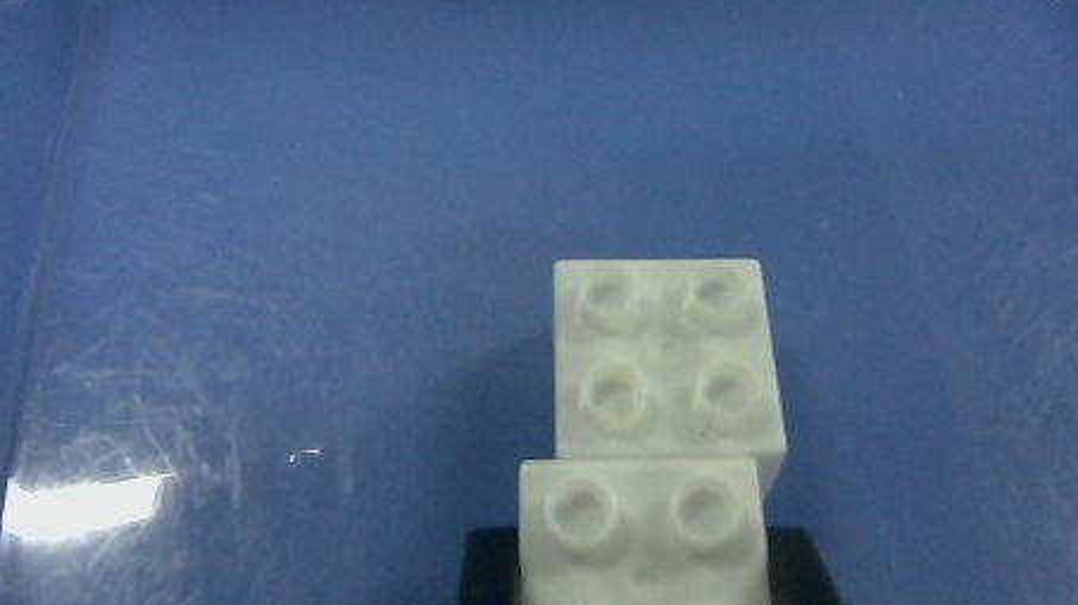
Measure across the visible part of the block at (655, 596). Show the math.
Real size ≈ 3.0 cm
Edges: (521, 598), (766, 595)
Apparent size = √((766 − 521)² + (598 − 595)²) = 245 px
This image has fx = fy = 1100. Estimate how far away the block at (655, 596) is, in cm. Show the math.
Depth = focal length × real size / apparent size = 1100 × 3.0 / 245 = 13.5 cm
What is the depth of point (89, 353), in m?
0.179
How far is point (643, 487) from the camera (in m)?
0.142
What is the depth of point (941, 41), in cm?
22.8
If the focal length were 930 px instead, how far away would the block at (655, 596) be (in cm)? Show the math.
Depth = focal length × real size / apparent size = 930 × 3.0 / 245 = 11.4 cm
